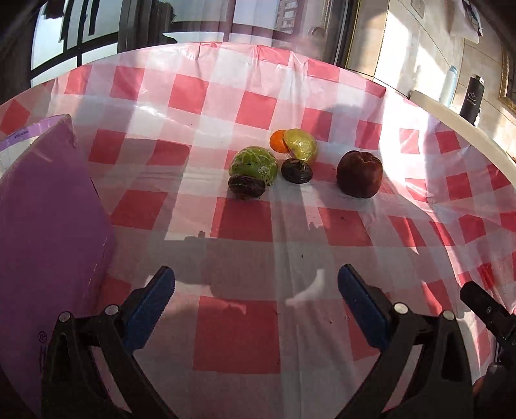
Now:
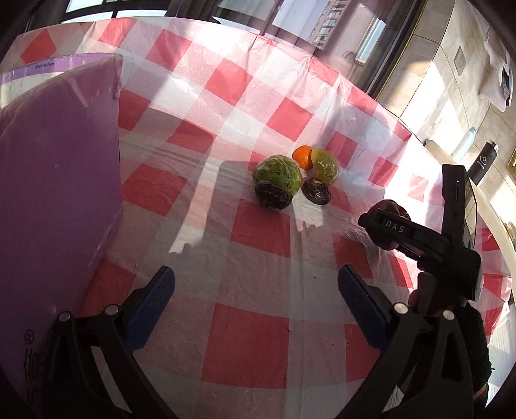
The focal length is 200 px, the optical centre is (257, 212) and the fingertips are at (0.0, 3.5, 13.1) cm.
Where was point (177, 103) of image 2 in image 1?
[149, 127]
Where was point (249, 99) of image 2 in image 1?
[212, 103]
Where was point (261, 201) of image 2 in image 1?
[237, 194]
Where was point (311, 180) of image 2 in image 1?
[287, 162]
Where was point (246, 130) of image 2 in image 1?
[218, 132]
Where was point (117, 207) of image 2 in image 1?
[106, 232]
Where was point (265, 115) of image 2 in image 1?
[231, 114]
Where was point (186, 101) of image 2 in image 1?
[156, 123]
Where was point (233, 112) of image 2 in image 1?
[201, 120]
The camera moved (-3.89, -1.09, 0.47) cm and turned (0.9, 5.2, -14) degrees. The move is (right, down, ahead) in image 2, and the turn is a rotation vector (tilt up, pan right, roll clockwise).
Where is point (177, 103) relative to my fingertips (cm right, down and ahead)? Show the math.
In image 1: (149, 127)
Lens distortion: too large to triangulate
Estimated depth ≈ 23.9 cm
Right of the camera ≈ -11.5 cm
Down from the camera ≈ -15.6 cm
From the fingertips = (right, down, depth) − fingertips = (-11.5, -15.6, 23.9) − (0.0, 3.5, 13.1) = (-11.5, -19.1, 10.8) cm
Would the fingertips close on that exact spot? no
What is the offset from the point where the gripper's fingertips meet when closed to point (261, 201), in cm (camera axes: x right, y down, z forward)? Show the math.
In image 1: (237, 194)
Lens distortion: small
With the camera's turn undone = (237, 194) rotated by (-0.9, -5.2, 14) degrees = (223, 190)
Disparity in x = 223 − 261 = -38 px
Pixels from centre = 223 − 257 = -34 px
Depth = (focal length × move right − pixels from centre × move ahead) / disparity = (200 × (-3.89) − (-34) × 0.47) / (-38) = (-778 − (-15.98)) / (-38) = -762.02 / (-38) = 20.1 cm
Right of the camera = (x − centre x) × depth / focal length = (261 − 257) × 20.1 / 200 = 0.4 cm
Down from the camera = (y − centre y) × depth / focal length = (201 − 212) × 20.1 / 200 = -1.1 cm
From the fingertips = (right, down, depth) − fingertips = (0.4, -1.1, 20.1) − (0.0, 3.5, 13.1) = (0.4, -4.6, 7.0) cm
Would the fingertips close on that exact spot? no
